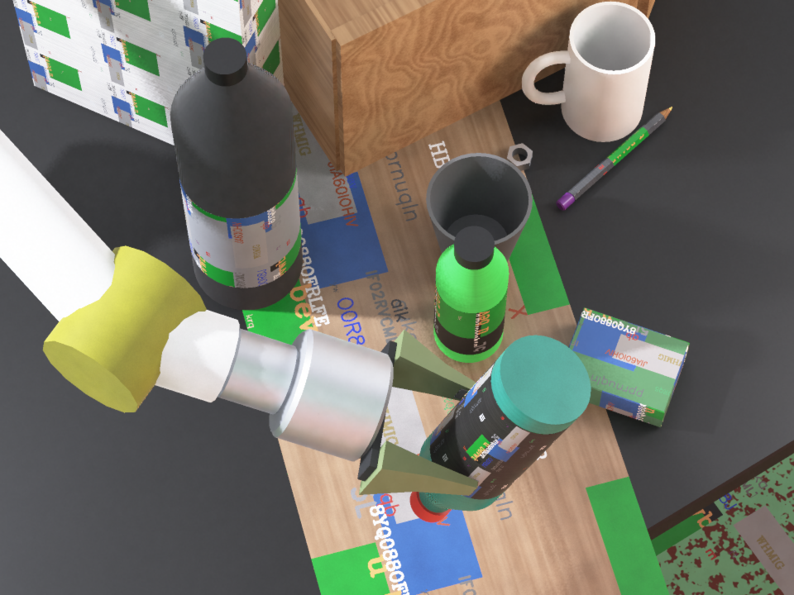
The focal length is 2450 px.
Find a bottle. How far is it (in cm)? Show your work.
Position in the image: (505, 422)
Opposite edges: (460, 400), (529, 466)
Apparent span = sqrt((529 - 460)**2 + (466 - 400)**2) = 95 px
Real span ~ 6.4 cm
Distance = focal length * real span / apparent span = 2450 * 6.4 / 95 = 165.1 cm
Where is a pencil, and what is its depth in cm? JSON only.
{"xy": [612, 159], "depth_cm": 200.1}
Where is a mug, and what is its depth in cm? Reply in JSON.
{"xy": [595, 89], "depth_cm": 194.9}
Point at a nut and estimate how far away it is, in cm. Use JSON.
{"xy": [523, 151], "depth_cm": 200.9}
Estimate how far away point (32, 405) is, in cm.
191.3
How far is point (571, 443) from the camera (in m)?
1.90
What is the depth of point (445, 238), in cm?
190.1
